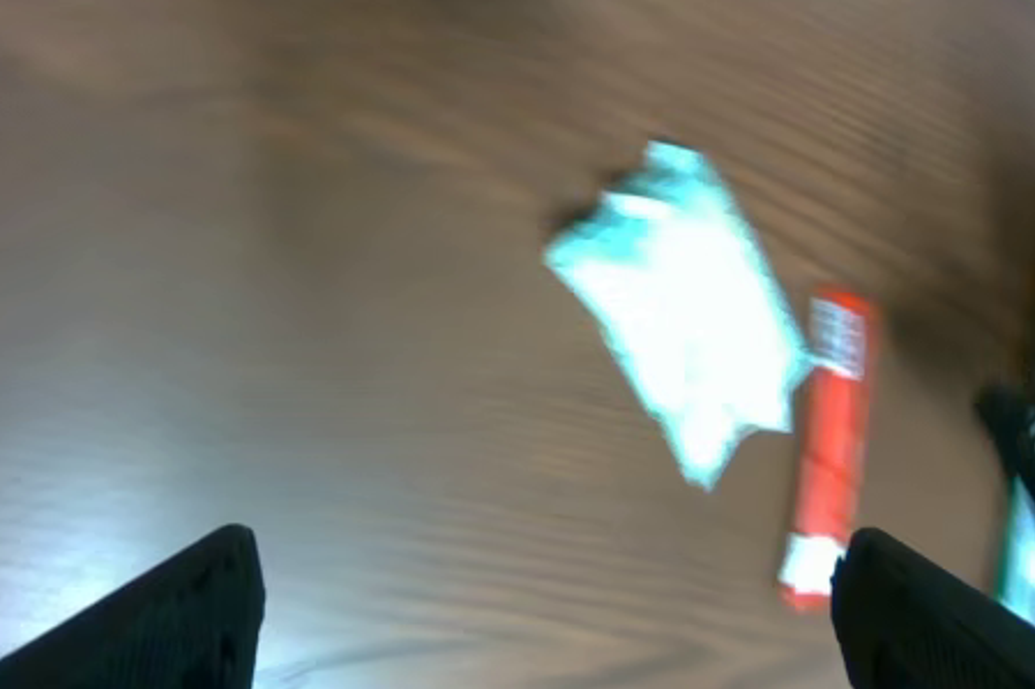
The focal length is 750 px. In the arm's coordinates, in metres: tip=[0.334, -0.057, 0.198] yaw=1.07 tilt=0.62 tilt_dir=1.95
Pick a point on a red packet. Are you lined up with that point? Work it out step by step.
Red packet: pixel (830, 464)
Where the gripper would land, going straight down: (311, 395)
Error right in the image ≈ 0.256 m
Error up in the image ≈ -0.045 m
Image right, in the arm's axes = (cos(yaw), sin(yaw)) = (cos(1.07), sin(1.07)) = (0.480, 0.877)
Image up, in the arm's axes = (-sin(yaw), cos(yaw)) = (-0.877, 0.480)
Move = error right * image right + error up * image up = 0.256 * (0.480, 0.877) + (-0.045) * (-0.877, 0.480) = (0.162, 0.203) m
Target = tip + move = (0.334, -0.057) + (0.162, 0.203) = (0.496, 0.146) m
Distance to move = sqrt(0.162^2 + 0.203^2) = 0.260 m
Lined up (within 0.02 m)? 0.260 >= 0.02, so no
